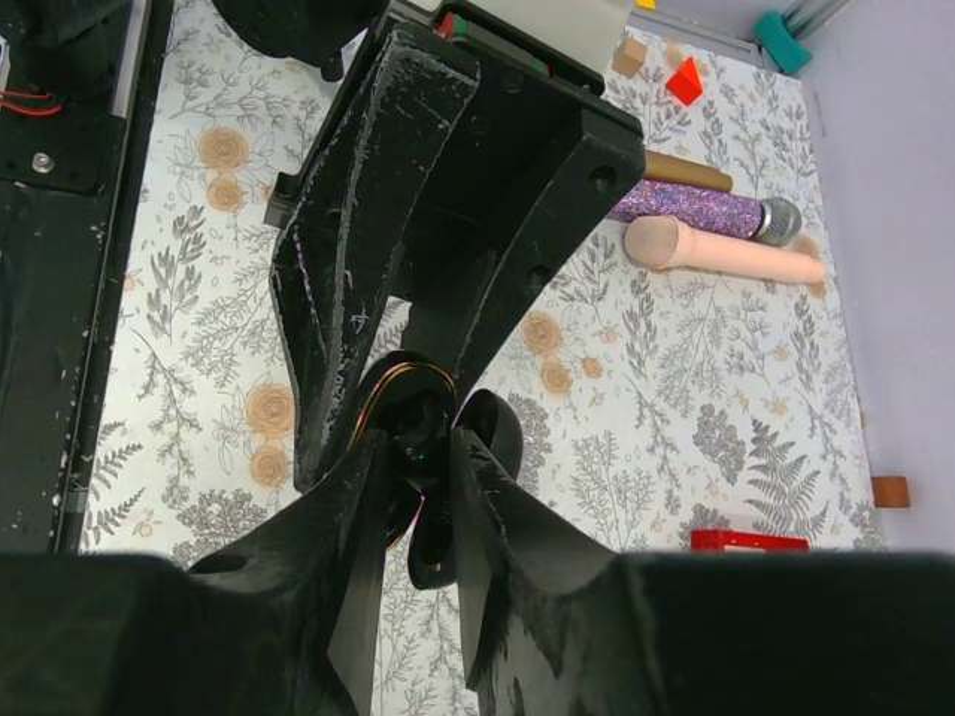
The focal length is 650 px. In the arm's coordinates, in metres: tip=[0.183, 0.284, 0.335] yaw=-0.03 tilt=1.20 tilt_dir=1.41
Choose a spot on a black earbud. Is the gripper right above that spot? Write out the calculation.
Black earbud: pixel (429, 458)
Going straight down, the gripper lands at: (411, 449)
Gap right in the picture ≈ 0.005 m
Gap up in the picture ≈ -0.002 m
Picture right, in the arm's axes = (cos(yaw), sin(yaw)) = (cos(-0.03), sin(-0.03)) = (1.000, -0.030)
Picture up, in the arm's axes = (-sin(yaw), cos(yaw)) = (0.030, 1.000)
Move = gap right · picture right + gap up · picture up = 0.005 · (1.000, -0.030) + (-0.002) · (0.030, 1.000) = (0.005, -0.002) m
Goal = tip + move = (0.183, 0.284) + (0.005, -0.002) = (0.188, 0.282) m
Distance to move = √(0.005² + (-0.002)²) = 0.005 m
Lined up (within 0.02 m)? 0.005 < 0.02, so yes
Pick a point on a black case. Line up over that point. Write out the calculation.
Black case: pixel (411, 382)
Going straight down, the gripper lands at: (411, 449)
Gap right in the picture ≈ 0.000 m
Gap up in the picture ≈ 0.017 m
Picture right, in the arm's axes = (cos(yaw), sin(yaw)) = (cos(-0.03), sin(-0.03)) = (1.000, -0.030)
Picture up, in the arm's axes = (-sin(yaw), cos(yaw)) = (0.030, 1.000)
Move = gap right · picture right + gap up · picture up = 0.000 · (1.000, -0.030) + 0.017 · (0.030, 1.000) = (0.001, 0.017) m
Goal = tip + move = (0.183, 0.284) + (0.001, 0.017) = (0.184, 0.301) m
Distance to move = √(0.001² + 0.017²) = 0.017 m
Lined up before the move (within 0.02 m)? 0.017 < 0.02, so yes
